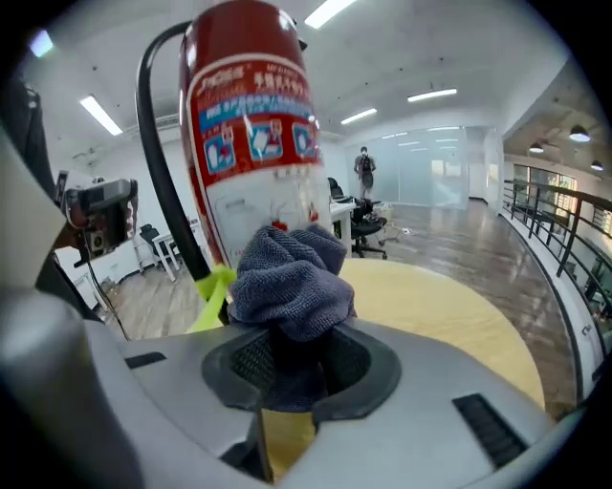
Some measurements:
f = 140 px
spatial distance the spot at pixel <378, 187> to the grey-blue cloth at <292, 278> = 19ft
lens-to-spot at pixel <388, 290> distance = 1ft
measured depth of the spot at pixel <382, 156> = 14ft
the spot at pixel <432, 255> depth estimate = 5ft
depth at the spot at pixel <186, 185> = 10ft
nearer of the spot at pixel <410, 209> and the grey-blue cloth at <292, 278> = The grey-blue cloth at <292, 278>
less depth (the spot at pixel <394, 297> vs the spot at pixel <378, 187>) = The spot at pixel <394, 297>
